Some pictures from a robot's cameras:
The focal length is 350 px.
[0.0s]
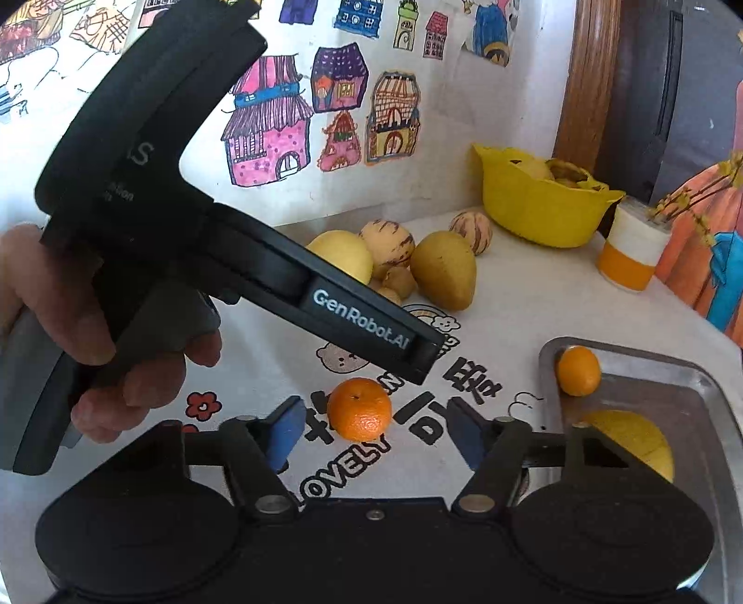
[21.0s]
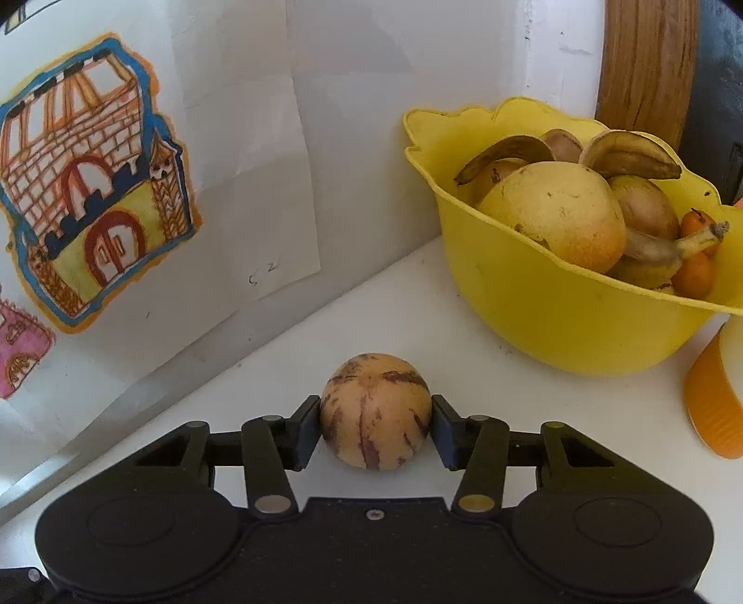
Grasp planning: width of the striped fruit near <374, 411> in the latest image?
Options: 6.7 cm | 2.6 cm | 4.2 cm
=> 4.2 cm
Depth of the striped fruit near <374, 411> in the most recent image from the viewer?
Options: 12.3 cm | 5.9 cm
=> 12.3 cm
